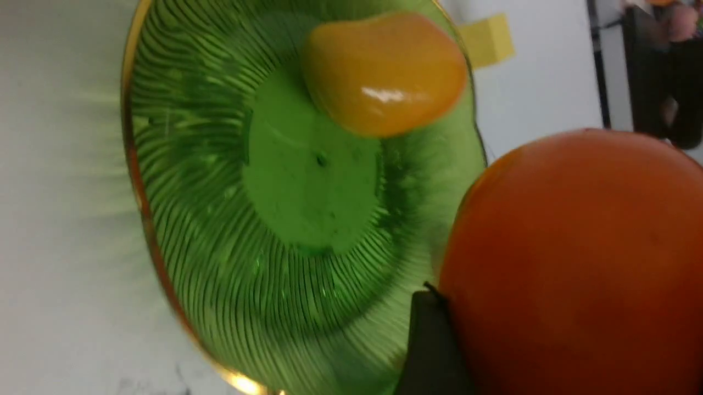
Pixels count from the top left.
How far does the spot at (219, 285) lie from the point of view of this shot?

approximately 241 millimetres

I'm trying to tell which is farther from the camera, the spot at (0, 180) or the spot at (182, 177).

the spot at (182, 177)

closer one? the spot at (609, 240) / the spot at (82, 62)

the spot at (609, 240)

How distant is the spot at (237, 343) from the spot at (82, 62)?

approximately 140 millimetres

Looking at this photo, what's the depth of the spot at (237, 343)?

approximately 234 millimetres

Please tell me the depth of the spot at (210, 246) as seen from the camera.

approximately 243 millimetres

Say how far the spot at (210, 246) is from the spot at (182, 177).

approximately 36 millimetres

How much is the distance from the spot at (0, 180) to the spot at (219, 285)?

approximately 99 millimetres

